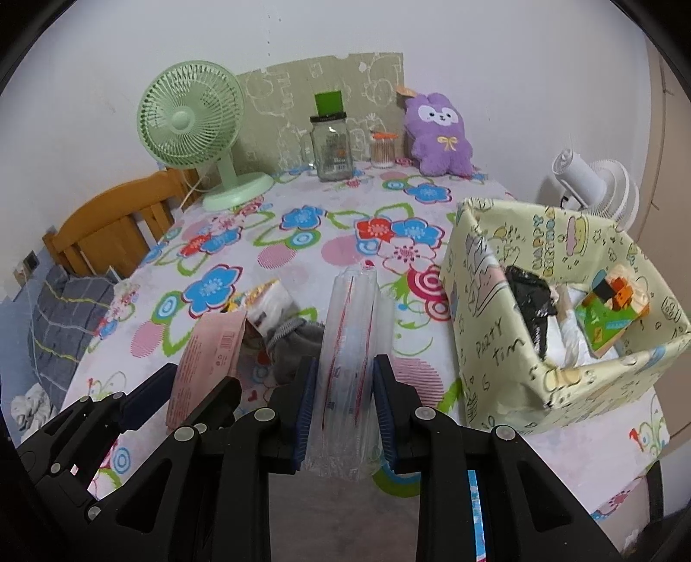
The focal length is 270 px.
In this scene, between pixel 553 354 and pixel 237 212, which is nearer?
pixel 553 354

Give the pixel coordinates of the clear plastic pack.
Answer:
(348, 376)

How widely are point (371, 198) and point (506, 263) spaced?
27.7 centimetres

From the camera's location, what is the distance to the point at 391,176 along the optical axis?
19.56 inches

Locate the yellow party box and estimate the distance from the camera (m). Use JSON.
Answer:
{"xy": [497, 311], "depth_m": 0.116}

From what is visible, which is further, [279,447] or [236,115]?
[236,115]

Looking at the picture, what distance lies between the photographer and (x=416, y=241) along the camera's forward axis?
0.321m

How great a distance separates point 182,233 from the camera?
443mm

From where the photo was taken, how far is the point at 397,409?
8.2 cm

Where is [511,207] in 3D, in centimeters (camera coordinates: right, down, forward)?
(13.7, -7.2, 17.7)

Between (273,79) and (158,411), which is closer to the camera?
(158,411)

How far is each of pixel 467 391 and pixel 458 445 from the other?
113 millimetres

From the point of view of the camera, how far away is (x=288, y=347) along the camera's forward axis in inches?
7.25

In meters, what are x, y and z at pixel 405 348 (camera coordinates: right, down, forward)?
(0.052, 0.044, 0.214)

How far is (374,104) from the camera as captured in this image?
50.6cm

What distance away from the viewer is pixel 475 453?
0.062 metres

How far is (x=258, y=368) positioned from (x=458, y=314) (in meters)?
0.168

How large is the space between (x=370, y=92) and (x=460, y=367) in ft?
1.999

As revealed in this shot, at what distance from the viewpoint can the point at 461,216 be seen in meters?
0.173
